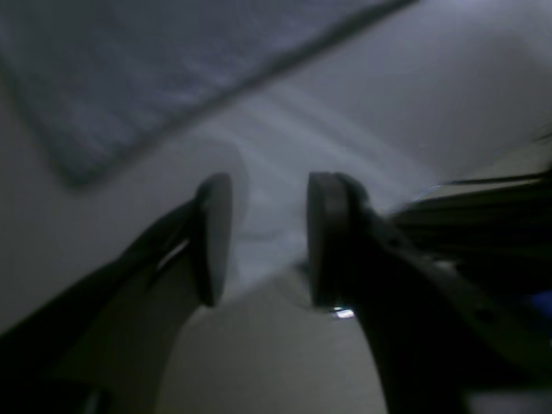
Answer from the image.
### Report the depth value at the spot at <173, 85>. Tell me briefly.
Approximately 6.9 inches.

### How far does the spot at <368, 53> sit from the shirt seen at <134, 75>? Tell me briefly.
roughly 5.1 inches

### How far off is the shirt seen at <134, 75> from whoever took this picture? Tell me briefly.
Estimated at 6.9 inches.

